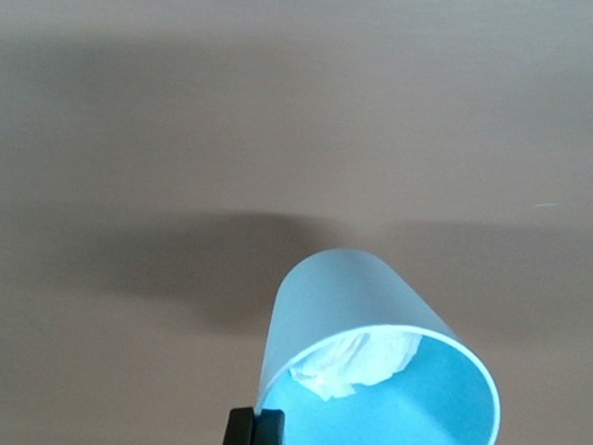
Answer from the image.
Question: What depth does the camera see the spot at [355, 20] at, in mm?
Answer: around 245 millimeters

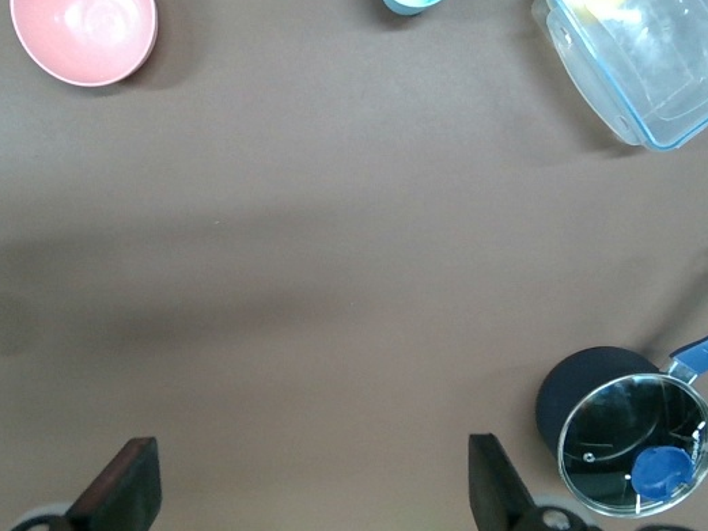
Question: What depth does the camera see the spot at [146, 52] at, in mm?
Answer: around 498 millimeters

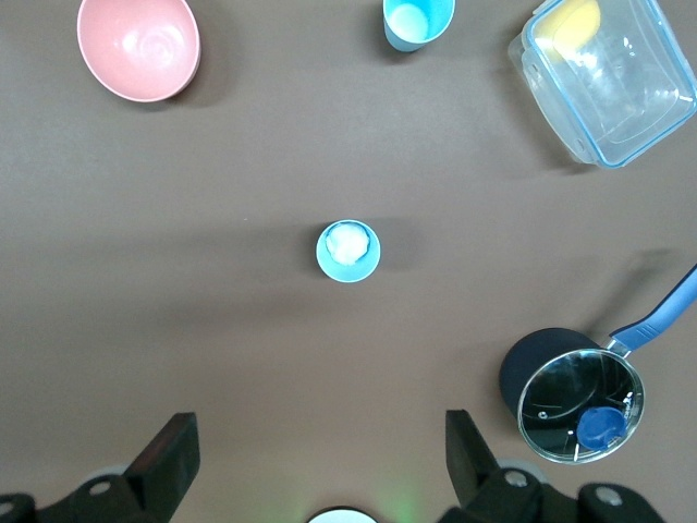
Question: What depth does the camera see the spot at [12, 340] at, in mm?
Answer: around 608 millimeters

